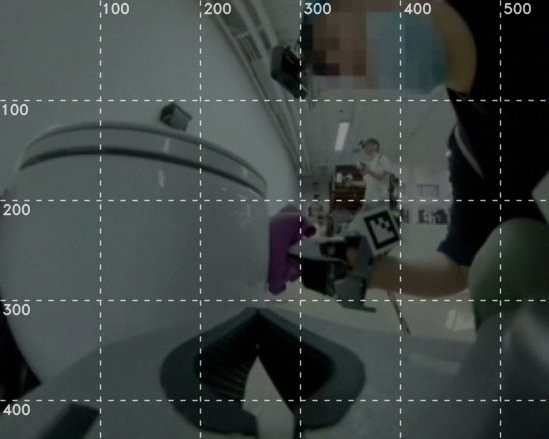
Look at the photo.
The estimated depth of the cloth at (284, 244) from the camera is 0.25 m.
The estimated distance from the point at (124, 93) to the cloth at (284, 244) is 1.09 m.
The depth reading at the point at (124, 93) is 0.55 m.
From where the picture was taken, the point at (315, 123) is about 3.58 m away.
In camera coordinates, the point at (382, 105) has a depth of 2.75 m.
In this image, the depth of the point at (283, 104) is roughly 2.58 m.
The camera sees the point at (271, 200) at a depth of 2.91 m.
